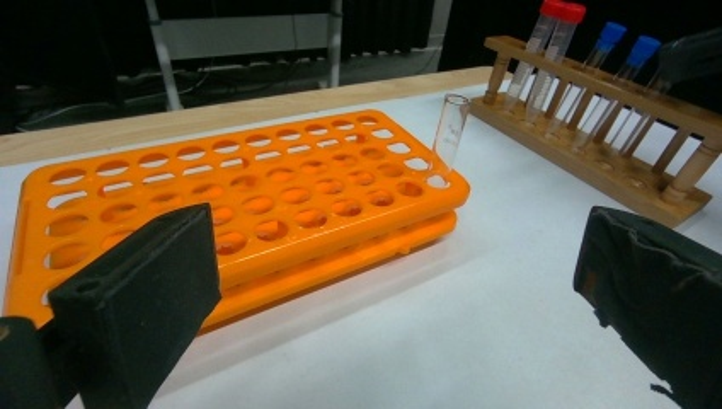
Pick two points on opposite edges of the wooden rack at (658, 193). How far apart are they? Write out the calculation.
True size ≈ 21.4 cm
Edge pixels: (486, 93), (703, 173)
Size in pixels = sqrt((703 - 486)^2 + (173 - 93)^2) = 231 px
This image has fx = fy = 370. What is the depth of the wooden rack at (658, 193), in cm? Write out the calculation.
Distance = focal length * true size / size in pixels = 370 * 21.4 / 231 = 34.3 cm
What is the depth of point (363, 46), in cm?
234.8
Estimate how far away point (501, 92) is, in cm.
46.2
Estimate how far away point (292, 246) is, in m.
0.189
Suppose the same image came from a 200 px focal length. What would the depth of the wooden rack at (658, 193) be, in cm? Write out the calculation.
Distance = focal length * true size / size in pixels = 200 * 21.4 / 231 = 18.5 cm
